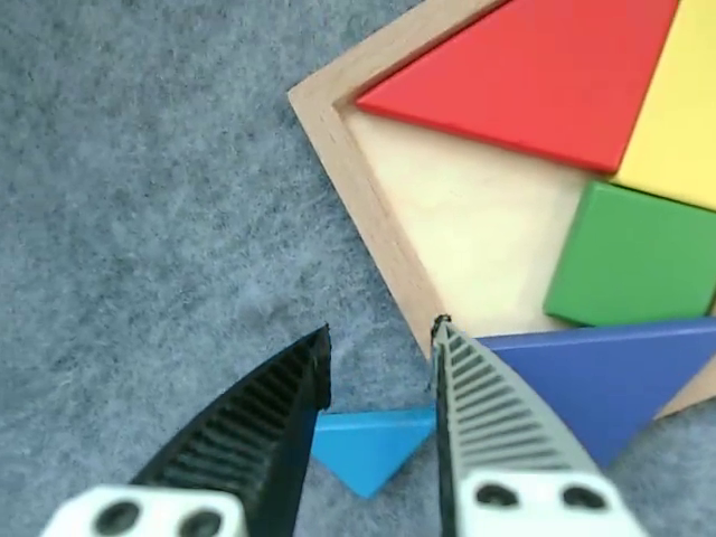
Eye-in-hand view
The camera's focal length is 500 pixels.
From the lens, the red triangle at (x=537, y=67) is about twelve centimetres away.
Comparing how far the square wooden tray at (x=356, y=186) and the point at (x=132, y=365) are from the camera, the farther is the point at (x=132, y=365).
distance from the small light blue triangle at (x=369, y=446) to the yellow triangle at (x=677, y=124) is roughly eleven centimetres
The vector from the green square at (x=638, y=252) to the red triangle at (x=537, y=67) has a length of five centimetres.
